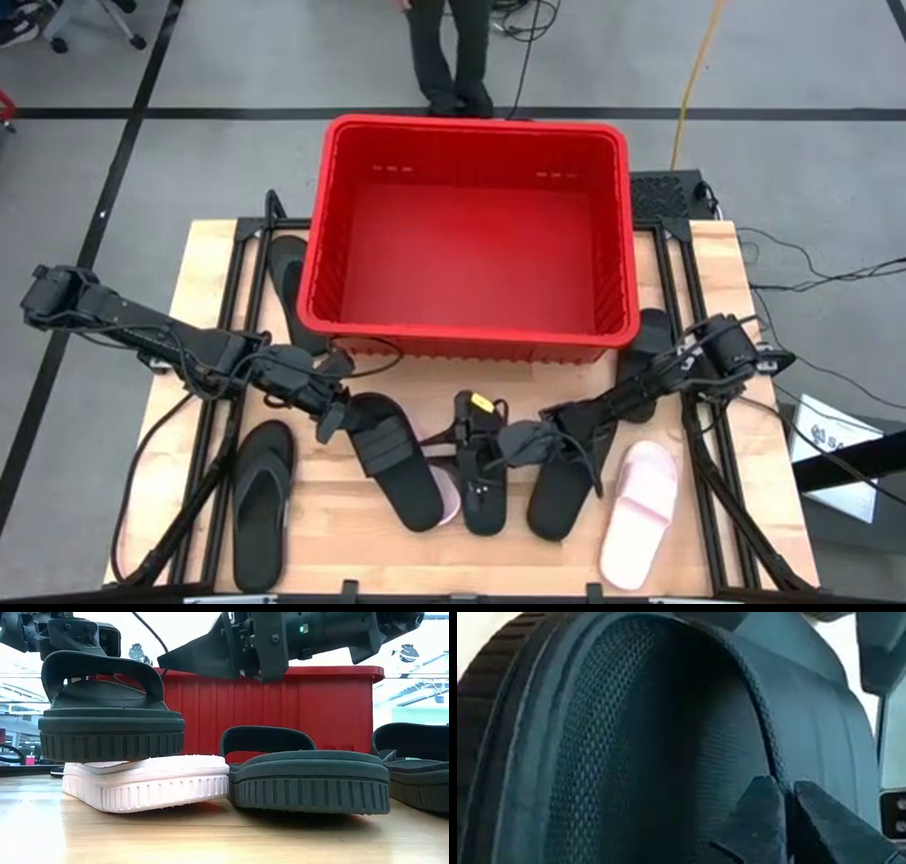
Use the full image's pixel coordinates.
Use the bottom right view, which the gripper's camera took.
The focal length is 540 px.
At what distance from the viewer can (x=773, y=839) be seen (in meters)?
0.077

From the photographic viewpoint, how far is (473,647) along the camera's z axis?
0.719 feet

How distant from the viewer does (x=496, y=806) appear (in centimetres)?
8.8

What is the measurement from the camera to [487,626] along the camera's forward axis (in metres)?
0.225

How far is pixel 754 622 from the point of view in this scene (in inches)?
11.99

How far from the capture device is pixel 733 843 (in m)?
0.077

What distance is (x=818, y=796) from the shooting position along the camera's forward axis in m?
0.094
